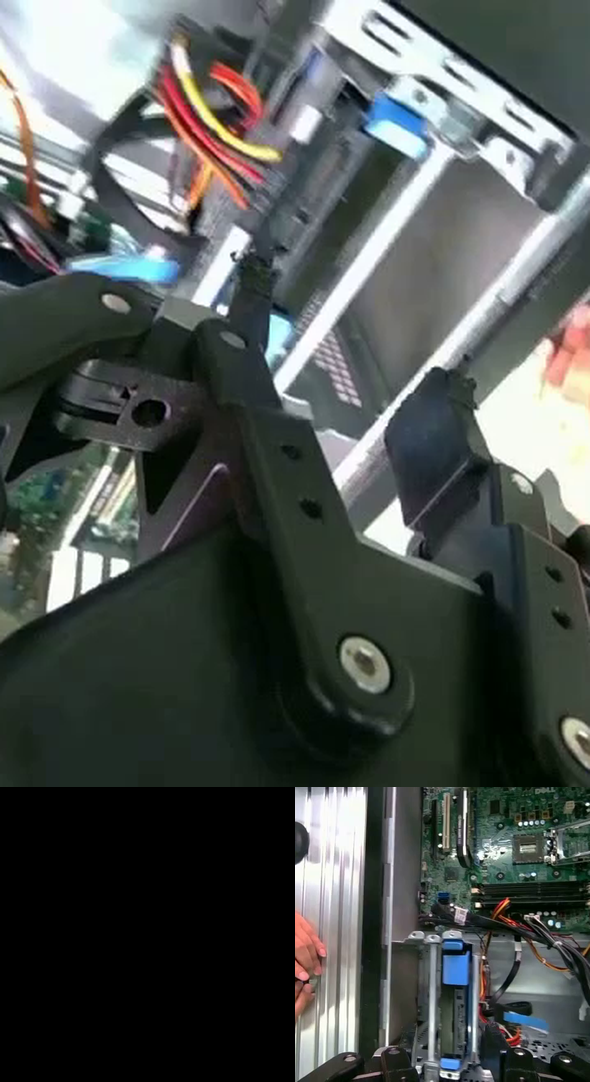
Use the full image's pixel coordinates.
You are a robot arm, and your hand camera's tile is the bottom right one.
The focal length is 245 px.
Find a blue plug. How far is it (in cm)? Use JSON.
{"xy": [526, 1021], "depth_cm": 16.4}
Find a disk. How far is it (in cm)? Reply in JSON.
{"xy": [456, 970], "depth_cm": 21.8}
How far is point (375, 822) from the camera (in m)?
0.227
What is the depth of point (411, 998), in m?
0.346
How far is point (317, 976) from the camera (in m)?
0.433
